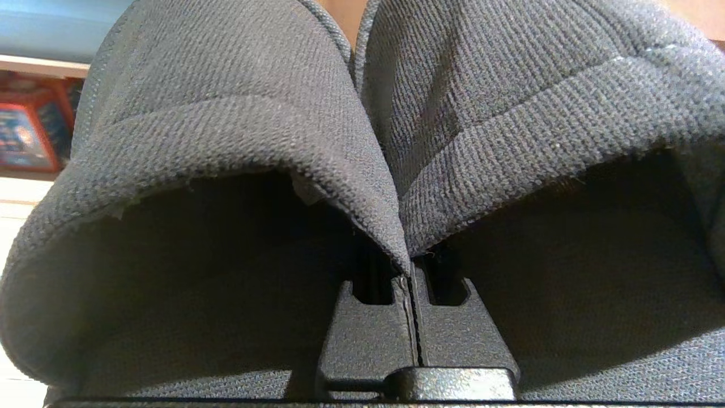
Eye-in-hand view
| nearest to cam (the spot at pixel (81, 56)|the spot at pixel (61, 139)) | the spot at pixel (81, 56) |
